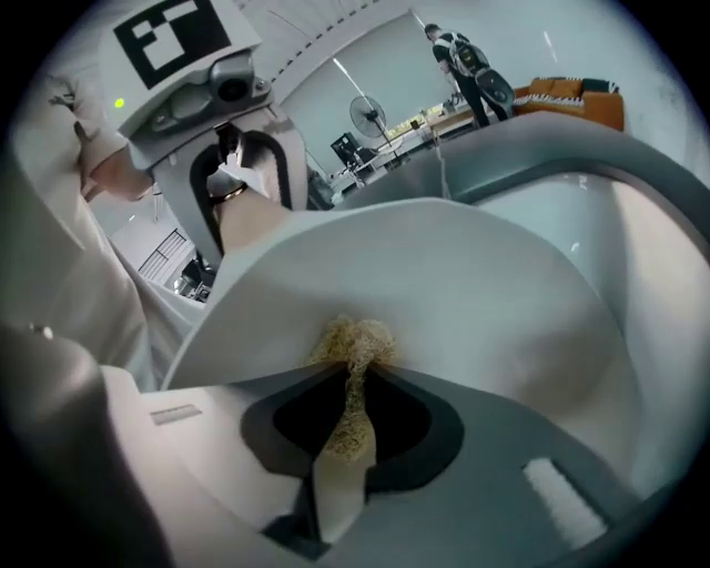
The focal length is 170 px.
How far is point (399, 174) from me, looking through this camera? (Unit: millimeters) Roughly 244 millimeters.
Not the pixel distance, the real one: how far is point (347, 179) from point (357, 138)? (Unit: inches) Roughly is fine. Best guess: 34 inches.
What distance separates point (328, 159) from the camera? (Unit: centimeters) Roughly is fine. The depth is 313 centimeters.
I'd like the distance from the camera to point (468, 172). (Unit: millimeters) Looks like 140 millimeters.
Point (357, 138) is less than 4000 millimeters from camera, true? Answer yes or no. yes
